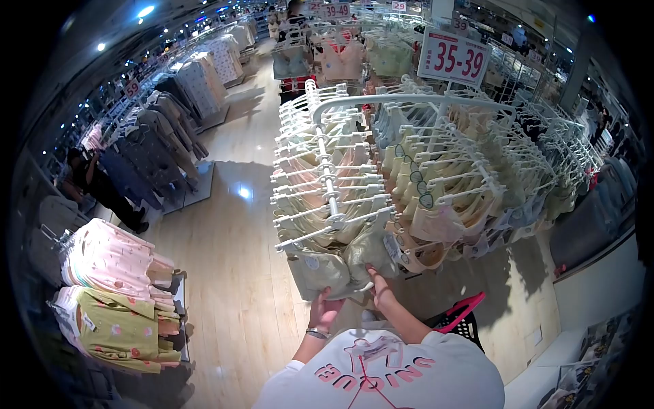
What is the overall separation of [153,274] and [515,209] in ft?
7.032

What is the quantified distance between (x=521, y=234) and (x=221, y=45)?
4.273m

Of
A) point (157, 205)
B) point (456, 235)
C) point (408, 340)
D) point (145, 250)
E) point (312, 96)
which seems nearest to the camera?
point (408, 340)

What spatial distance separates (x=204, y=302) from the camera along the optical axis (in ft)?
4.854

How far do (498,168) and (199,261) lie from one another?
2260 mm

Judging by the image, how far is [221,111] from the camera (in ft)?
8.636

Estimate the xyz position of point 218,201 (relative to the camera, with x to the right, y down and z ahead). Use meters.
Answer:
(-1.199, -0.111, 1.991)

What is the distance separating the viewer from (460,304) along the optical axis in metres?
0.785

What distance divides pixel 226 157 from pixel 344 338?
2355 millimetres

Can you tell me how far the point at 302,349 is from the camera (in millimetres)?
462

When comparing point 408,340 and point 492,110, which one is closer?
point 408,340

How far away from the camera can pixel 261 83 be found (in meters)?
3.125

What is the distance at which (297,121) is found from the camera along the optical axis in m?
0.709

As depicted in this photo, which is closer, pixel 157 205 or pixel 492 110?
pixel 492 110

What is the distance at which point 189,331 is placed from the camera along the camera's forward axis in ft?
4.280

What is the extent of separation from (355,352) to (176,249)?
2.124 m

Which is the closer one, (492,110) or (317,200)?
(317,200)

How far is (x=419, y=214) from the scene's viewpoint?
0.568m

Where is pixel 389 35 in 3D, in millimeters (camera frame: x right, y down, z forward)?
(445, -1354, 1143)

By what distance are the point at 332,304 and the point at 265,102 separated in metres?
3.201

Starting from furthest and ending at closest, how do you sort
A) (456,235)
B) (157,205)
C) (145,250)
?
(157,205) → (145,250) → (456,235)

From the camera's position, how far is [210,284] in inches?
61.53

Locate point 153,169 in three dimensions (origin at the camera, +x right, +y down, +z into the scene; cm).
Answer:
(-152.3, -35.9, 128.1)
